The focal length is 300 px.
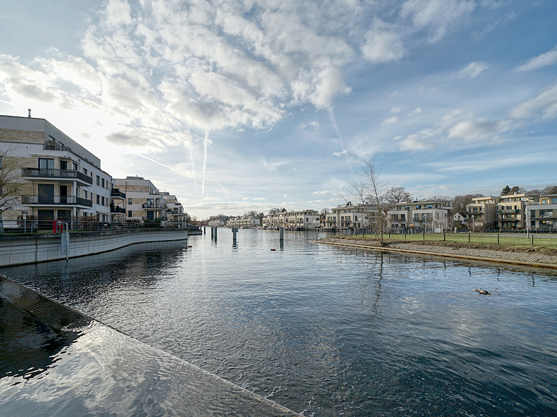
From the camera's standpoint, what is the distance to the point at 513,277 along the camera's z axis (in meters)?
17.5

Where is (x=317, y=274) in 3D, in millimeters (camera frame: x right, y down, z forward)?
(2379, 4248, 18321)

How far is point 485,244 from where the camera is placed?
94.6 feet

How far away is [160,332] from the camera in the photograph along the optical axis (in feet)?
24.8

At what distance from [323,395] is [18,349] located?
6.27m

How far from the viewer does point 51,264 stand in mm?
20164

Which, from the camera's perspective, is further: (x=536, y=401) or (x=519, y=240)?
(x=519, y=240)

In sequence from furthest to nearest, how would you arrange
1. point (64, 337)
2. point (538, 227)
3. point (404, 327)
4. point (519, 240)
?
point (538, 227)
point (519, 240)
point (404, 327)
point (64, 337)

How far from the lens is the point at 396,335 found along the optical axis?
7.80 m

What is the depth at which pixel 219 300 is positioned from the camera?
11.4 meters

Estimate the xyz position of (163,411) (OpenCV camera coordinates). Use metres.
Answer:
(-1.65, 2.91, 3.99)

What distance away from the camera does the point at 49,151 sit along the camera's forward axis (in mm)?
36738

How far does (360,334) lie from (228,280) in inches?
382

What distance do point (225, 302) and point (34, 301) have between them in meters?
6.33

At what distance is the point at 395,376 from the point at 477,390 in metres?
1.34

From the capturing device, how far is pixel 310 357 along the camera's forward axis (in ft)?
20.9

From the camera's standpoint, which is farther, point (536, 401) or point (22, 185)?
point (22, 185)

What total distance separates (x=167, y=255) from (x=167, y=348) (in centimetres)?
2500

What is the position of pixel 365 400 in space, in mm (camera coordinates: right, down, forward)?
(1433, 3214, 4773)

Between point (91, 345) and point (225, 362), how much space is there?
9.95 feet

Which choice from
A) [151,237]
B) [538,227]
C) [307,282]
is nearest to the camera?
[307,282]

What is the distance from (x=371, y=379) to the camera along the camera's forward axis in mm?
5481

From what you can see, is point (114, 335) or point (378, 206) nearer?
point (114, 335)
